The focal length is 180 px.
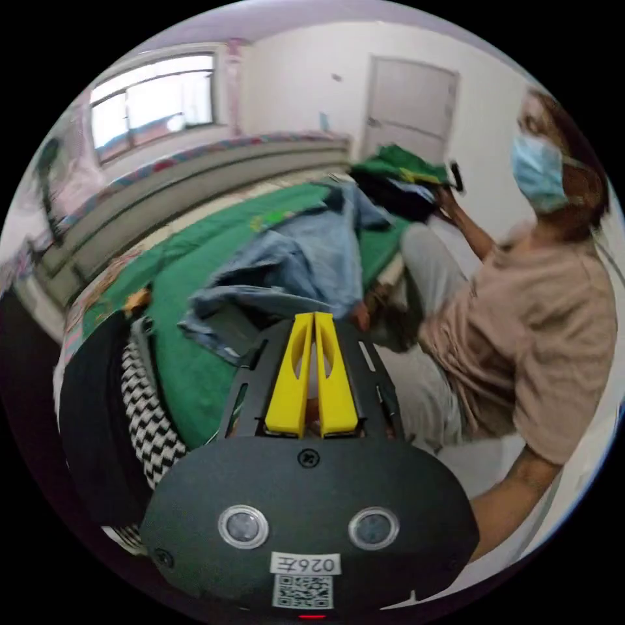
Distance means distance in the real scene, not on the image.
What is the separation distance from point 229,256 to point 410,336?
3.148 ft

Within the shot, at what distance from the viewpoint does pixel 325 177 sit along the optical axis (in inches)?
53.87

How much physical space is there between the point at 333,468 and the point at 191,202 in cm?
201.0

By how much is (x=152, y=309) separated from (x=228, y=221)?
58.9 centimetres

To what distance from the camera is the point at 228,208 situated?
0.905 m

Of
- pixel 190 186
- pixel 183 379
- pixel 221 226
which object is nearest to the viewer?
pixel 183 379

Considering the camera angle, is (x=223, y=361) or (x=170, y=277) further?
(x=170, y=277)

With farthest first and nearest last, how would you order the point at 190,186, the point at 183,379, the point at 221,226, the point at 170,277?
the point at 190,186 > the point at 221,226 > the point at 170,277 > the point at 183,379

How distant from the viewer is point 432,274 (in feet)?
2.080

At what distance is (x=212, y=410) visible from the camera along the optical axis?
35.6cm

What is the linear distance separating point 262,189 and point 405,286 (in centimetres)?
121.5

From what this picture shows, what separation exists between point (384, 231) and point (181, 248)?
99.2 cm

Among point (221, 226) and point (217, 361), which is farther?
point (221, 226)

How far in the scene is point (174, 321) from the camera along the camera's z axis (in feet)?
1.576

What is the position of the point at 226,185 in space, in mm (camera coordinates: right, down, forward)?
(-894, -1342, 1439)

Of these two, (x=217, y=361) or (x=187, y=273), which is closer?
(x=217, y=361)

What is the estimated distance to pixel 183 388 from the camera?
0.375 metres

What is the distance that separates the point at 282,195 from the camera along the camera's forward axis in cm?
104.7

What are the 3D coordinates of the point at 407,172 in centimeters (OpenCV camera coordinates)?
(53.9, -85.1, 79.3)

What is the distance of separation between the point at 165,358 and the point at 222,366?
0.635 ft

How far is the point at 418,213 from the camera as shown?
2.985ft

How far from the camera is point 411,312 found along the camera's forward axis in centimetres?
84.9

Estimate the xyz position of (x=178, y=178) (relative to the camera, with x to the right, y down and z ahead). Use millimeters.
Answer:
(-1154, -1176, 1009)
